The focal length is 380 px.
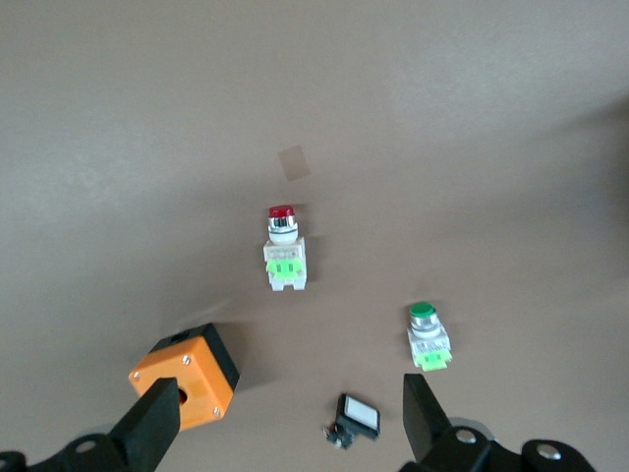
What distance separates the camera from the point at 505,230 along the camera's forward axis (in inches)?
14.69

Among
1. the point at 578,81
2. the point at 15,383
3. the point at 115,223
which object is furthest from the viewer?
the point at 15,383

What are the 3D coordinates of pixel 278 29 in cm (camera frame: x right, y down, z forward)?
(-3.5, -18.6, 33.6)

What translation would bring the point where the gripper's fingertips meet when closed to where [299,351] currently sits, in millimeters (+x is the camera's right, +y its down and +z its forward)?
(-10, 62, 260)

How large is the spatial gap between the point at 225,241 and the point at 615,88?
1.269 feet

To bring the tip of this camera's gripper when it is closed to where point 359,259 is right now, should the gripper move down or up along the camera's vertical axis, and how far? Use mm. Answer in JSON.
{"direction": "up", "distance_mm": 43}

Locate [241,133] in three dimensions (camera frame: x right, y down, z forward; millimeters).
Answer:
(-73, -102, 362)

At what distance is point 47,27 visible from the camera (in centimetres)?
34.6

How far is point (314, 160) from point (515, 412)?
361 millimetres

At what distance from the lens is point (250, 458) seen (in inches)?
18.50

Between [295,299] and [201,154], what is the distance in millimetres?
175

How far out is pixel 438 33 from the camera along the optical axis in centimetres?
32.9

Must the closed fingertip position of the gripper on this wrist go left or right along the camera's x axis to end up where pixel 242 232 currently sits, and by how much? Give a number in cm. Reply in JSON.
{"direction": "left", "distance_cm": 6.7}

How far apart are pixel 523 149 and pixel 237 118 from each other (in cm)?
26.9

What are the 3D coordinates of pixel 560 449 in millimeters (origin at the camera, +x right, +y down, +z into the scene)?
(61, 52, 94)

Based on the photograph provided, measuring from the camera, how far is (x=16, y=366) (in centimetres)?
45.1

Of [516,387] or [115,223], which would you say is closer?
[115,223]

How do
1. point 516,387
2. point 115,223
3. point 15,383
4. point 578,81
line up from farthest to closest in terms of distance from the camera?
point 15,383 > point 516,387 > point 115,223 > point 578,81

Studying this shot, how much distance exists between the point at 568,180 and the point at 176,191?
380 millimetres

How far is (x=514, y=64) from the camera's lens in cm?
33.2

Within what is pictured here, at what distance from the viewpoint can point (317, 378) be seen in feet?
1.417

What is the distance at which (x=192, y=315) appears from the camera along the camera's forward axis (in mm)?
419

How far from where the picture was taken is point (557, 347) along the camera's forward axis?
15.92 inches

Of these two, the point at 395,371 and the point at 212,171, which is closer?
the point at 212,171

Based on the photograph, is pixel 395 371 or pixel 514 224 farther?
pixel 395 371

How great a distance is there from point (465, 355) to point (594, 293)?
0.144m

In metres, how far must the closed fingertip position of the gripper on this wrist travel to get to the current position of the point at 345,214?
0.234
